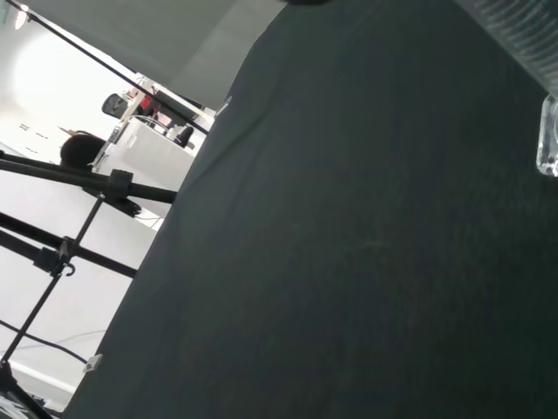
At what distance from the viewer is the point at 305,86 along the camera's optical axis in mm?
511

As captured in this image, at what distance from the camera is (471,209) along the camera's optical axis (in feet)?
0.701

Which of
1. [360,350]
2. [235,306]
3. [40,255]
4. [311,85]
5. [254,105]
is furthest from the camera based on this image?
[40,255]

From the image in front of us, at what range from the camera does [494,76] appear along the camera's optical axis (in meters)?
0.251

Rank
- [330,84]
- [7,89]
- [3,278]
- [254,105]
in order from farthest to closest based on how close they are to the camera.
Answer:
[7,89] → [3,278] → [254,105] → [330,84]

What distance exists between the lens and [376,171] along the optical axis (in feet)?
0.974

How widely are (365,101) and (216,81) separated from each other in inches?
82.65

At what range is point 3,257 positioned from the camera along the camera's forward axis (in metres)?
2.211

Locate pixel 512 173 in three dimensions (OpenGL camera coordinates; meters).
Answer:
(0.088, 0.014, -0.205)

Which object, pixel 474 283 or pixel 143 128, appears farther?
pixel 143 128

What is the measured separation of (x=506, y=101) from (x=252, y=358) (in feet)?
0.607

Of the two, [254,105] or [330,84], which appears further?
[254,105]

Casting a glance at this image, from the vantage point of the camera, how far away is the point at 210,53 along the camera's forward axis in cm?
220.3

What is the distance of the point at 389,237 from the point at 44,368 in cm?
235.0

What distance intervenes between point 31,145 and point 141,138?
5.409m

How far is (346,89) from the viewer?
1.346ft

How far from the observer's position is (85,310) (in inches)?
93.02

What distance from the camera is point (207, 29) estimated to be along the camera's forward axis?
2071mm

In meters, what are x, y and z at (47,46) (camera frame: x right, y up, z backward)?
(-3.178, 2.226, -7.308)

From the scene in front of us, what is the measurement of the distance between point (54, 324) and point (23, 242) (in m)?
1.561

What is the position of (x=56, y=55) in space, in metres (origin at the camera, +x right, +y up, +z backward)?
(-3.074, 2.117, -7.343)

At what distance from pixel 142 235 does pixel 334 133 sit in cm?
253.1

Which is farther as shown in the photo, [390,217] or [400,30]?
[400,30]
